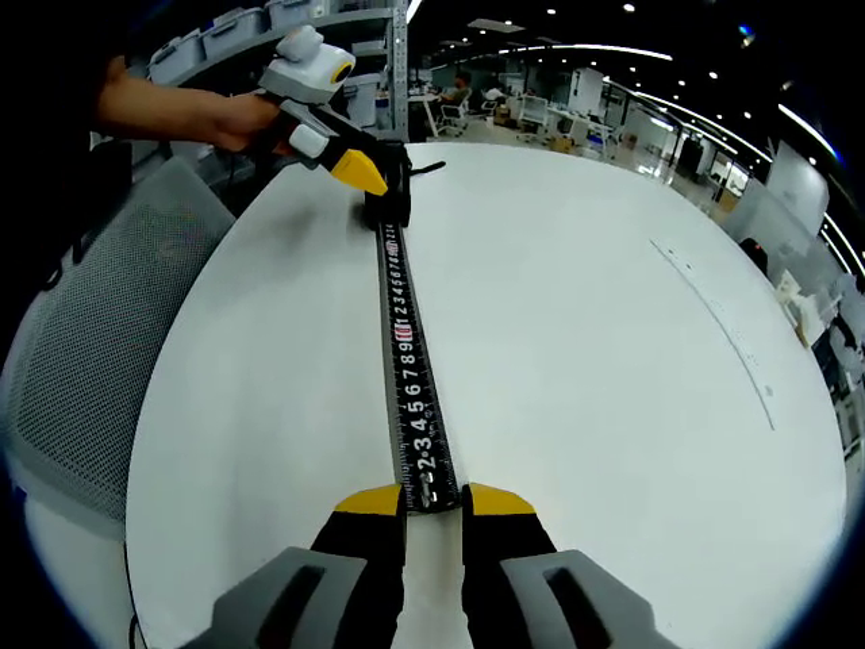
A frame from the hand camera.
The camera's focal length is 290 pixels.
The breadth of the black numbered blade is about 2.5 centimetres.
